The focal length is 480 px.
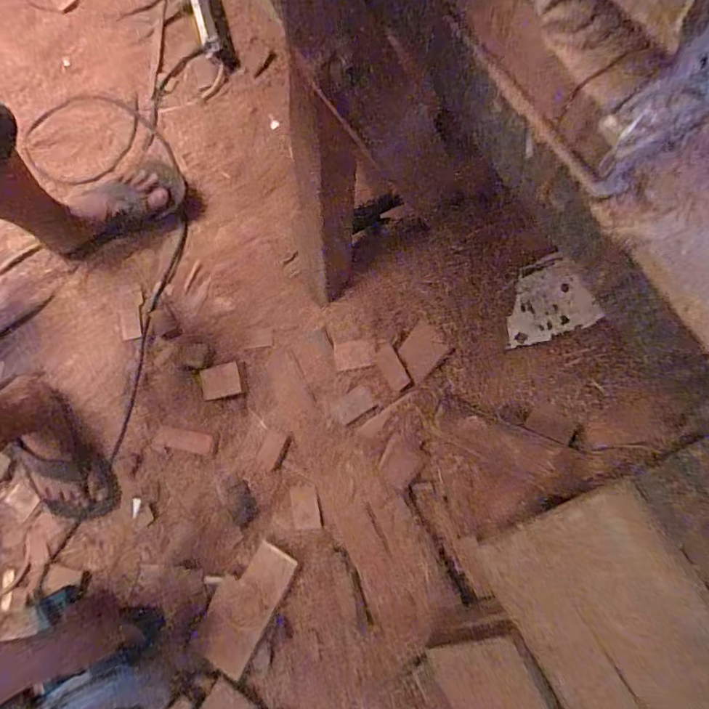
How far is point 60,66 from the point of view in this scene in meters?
1.058

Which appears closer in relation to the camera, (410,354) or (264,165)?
(410,354)

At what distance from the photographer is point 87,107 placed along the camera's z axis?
1038 millimetres

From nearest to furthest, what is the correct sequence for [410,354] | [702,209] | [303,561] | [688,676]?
[702,209] < [688,676] < [410,354] < [303,561]

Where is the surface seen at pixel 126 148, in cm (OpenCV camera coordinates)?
(-47.8, -43.3, 100.5)

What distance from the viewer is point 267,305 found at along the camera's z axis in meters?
0.886

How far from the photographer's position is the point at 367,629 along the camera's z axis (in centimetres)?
68.7

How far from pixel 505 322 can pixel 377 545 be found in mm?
367

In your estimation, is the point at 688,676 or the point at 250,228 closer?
the point at 688,676

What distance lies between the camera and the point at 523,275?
56.8 centimetres

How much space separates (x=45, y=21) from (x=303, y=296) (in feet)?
3.117

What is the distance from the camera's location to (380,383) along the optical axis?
0.700 metres

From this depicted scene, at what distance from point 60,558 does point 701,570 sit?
3.023ft

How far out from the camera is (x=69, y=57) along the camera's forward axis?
3.500 ft

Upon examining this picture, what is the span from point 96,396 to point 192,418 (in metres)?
0.194

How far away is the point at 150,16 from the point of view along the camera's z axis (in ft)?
3.618

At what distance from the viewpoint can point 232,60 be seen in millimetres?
1037

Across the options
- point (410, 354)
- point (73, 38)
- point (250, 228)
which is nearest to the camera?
point (410, 354)

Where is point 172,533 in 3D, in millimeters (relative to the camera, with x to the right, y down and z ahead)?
(-306, 301, 805)

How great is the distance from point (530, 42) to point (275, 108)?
35.91 inches

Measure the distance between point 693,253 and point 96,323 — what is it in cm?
93.7

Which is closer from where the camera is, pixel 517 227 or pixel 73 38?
pixel 517 227

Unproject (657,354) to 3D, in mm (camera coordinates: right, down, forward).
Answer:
(326, 0, 516)
